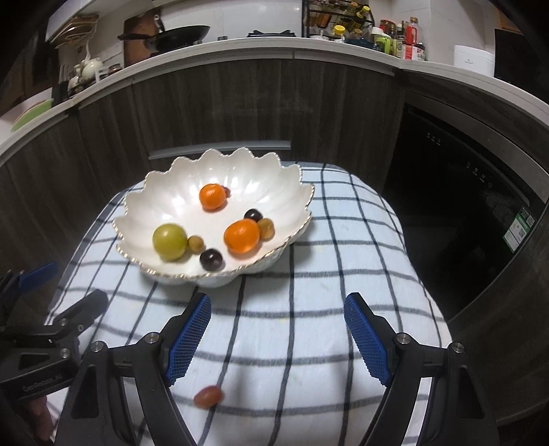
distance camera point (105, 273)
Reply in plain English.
Looks like 242mm.

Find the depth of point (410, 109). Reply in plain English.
I'd estimate 510mm.

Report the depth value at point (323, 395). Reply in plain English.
Estimated at 152mm.

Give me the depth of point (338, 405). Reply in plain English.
142mm or so.

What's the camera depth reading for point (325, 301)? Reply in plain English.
The camera is 228mm from point (325, 301).

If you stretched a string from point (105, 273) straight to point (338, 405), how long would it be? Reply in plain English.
350mm

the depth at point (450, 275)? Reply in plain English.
About 420mm from the camera.

